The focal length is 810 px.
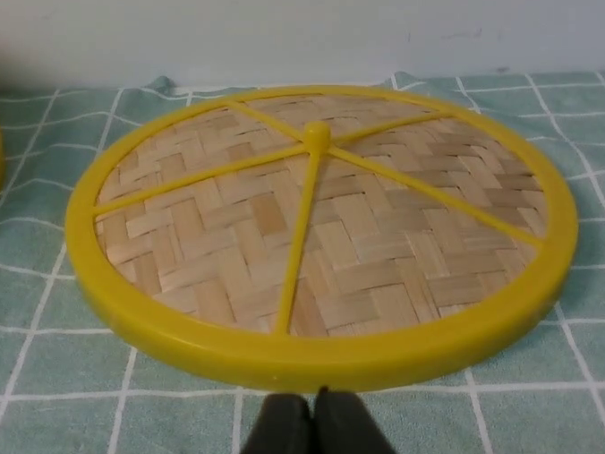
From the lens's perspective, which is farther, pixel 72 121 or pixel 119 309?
pixel 72 121

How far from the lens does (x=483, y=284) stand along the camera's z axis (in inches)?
13.37

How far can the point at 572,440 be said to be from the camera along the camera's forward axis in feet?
0.958

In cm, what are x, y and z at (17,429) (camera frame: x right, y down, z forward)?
(-10.9, 7.8, 30.9)

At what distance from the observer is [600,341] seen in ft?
1.093

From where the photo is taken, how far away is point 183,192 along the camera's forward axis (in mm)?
409

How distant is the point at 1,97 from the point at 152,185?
0.215 meters

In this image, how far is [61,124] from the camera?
52.6 centimetres

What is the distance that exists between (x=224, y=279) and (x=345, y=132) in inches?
5.46

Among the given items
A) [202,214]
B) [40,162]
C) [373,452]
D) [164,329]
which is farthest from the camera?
[40,162]

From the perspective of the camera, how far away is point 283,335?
31.7 cm

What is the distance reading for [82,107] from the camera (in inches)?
21.43

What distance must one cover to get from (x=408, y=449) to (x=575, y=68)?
0.364 meters

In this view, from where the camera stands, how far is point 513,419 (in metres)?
0.301

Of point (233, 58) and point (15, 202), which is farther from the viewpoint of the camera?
point (233, 58)

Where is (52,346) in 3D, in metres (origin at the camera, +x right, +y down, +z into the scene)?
(-0.108, 0.052, 0.347)

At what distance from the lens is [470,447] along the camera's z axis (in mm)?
292

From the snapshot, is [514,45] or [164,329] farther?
[514,45]

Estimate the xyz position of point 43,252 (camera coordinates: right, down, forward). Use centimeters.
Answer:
(-13.0, 1.3, 40.6)

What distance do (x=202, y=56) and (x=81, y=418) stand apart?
31.8 cm

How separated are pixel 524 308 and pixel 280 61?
11.79 inches

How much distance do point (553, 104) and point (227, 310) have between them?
0.287 m

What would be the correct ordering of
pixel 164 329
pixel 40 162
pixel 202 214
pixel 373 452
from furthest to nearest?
pixel 40 162
pixel 202 214
pixel 164 329
pixel 373 452
